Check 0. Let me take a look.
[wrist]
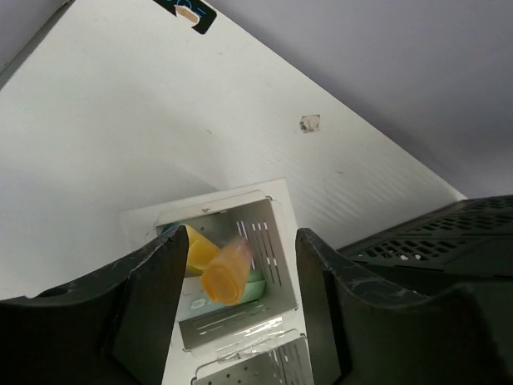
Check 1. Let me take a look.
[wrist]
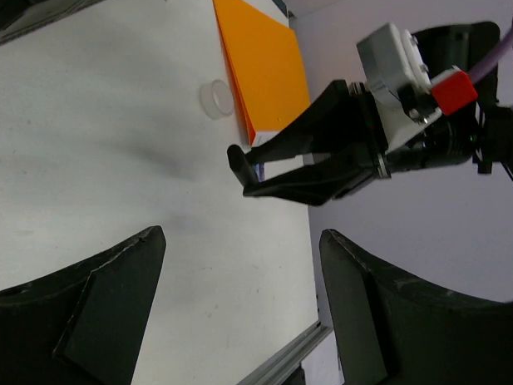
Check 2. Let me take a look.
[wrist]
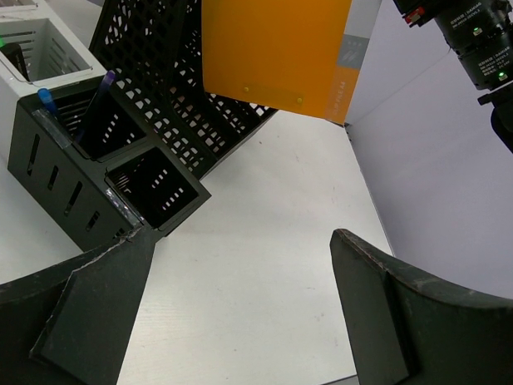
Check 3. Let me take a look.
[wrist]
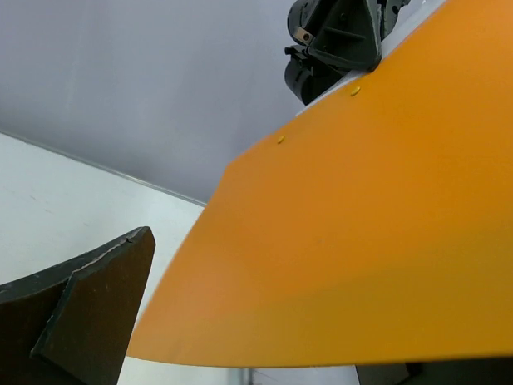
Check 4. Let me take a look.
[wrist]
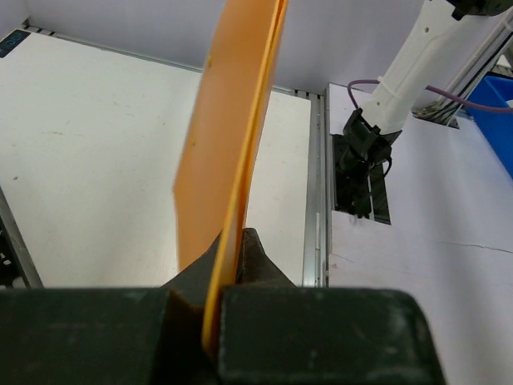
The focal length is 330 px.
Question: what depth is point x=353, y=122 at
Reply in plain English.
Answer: The distance from the camera to point x=353, y=122 comes out to 0.570 m.

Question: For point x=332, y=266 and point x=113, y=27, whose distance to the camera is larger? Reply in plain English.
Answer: Depth comparison of point x=332, y=266 and point x=113, y=27: the farther is point x=113, y=27.

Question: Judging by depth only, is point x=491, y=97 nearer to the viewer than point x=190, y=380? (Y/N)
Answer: N

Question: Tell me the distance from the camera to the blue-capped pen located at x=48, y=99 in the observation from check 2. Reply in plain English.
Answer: The blue-capped pen located at x=48, y=99 in the observation from check 2 appears at a camera distance of 0.312 m.

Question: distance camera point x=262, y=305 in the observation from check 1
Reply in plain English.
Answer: The distance from the camera to point x=262, y=305 in the observation from check 1 is 0.495 m.

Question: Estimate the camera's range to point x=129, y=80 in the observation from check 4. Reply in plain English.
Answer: The distance between the lens and point x=129, y=80 in the observation from check 4 is 0.706 m.

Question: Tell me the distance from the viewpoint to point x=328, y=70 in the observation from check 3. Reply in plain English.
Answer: From where the picture was taken, point x=328, y=70 in the observation from check 3 is about 0.390 m away.

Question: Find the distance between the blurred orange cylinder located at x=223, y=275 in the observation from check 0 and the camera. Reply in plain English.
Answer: The blurred orange cylinder located at x=223, y=275 in the observation from check 0 lies at roughly 0.173 m from the camera.

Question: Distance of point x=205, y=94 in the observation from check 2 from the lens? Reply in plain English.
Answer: From the lens, point x=205, y=94 in the observation from check 2 is about 0.549 m away.

